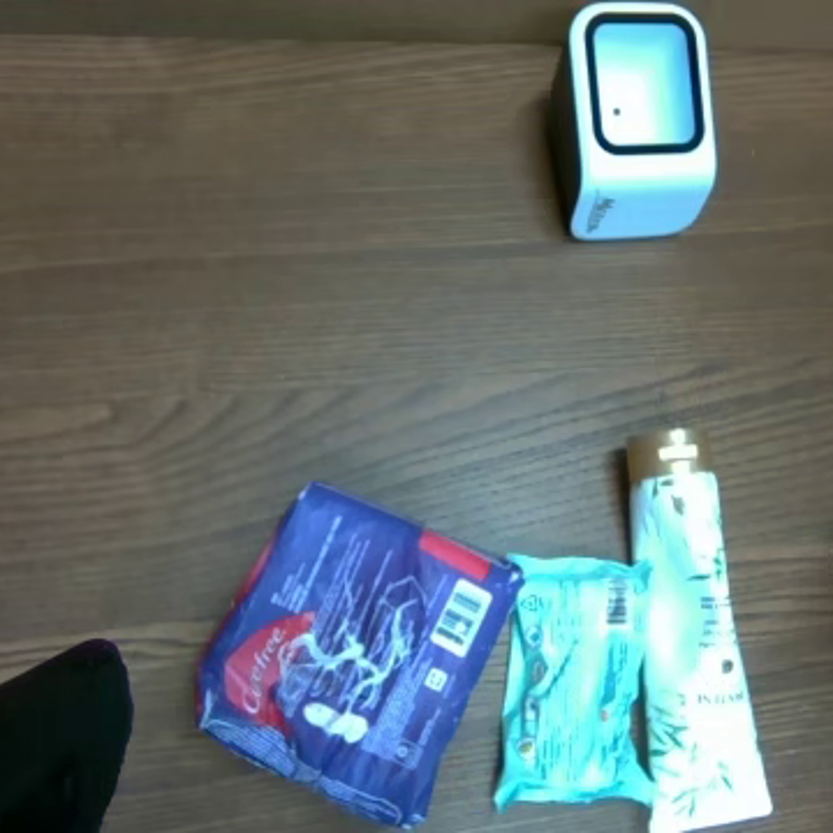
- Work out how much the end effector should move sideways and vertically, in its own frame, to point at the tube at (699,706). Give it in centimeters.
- Move 9.9 centimeters right and 23.3 centimeters down.
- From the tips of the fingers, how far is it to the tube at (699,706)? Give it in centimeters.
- Around 33.1 centimeters, I'd say.
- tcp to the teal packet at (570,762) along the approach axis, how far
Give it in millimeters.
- About 192 millimeters, forward only.
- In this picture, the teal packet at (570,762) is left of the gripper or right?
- The answer is right.
